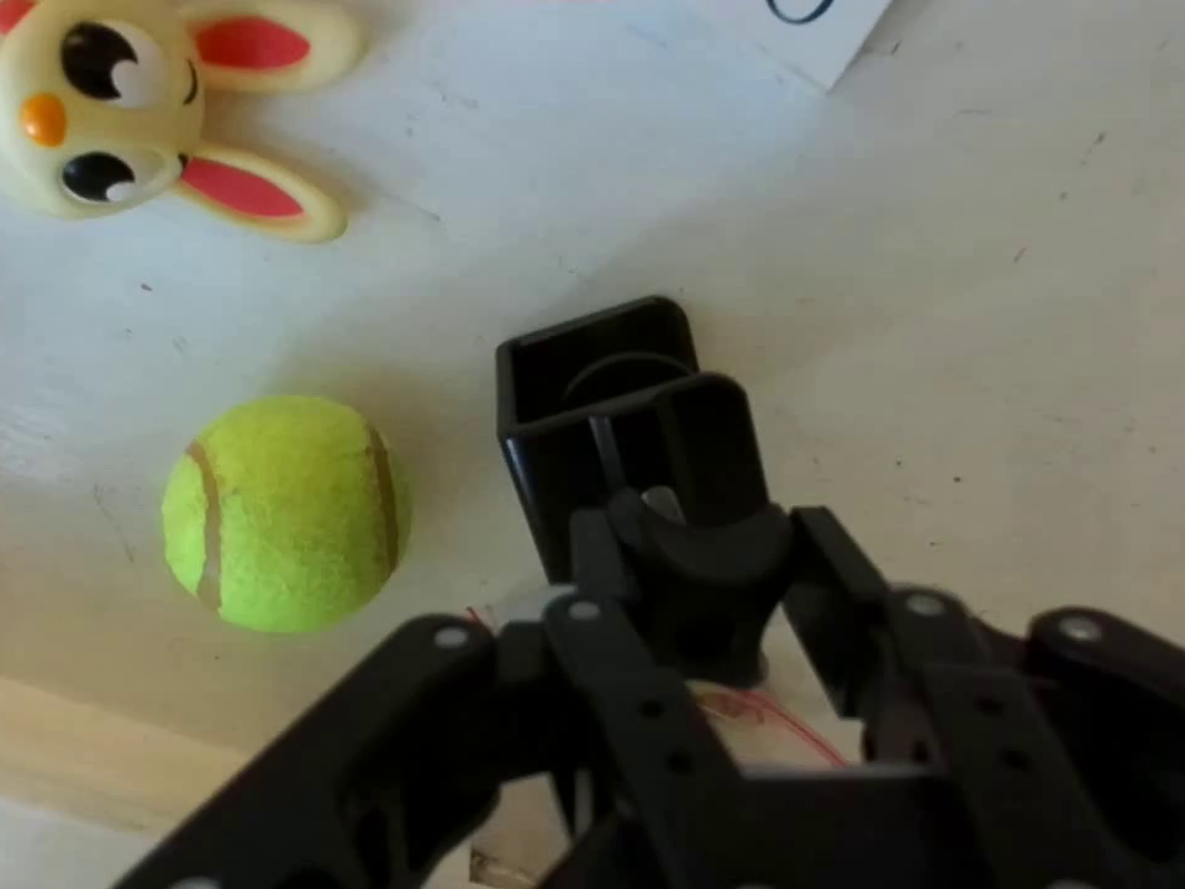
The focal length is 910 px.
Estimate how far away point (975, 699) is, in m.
0.10
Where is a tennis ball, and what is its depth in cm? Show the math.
Location: (284, 513)
Opposite edges: (162, 514), (406, 514)
Apparent span = 406 − 162 = 244 px
Real span ≈ 5.9 cm
Distance from the camera = focal length × real span / apparent span = 910 × 5.9 / 244 = 22.0 cm
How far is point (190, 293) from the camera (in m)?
0.24
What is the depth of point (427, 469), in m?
0.27
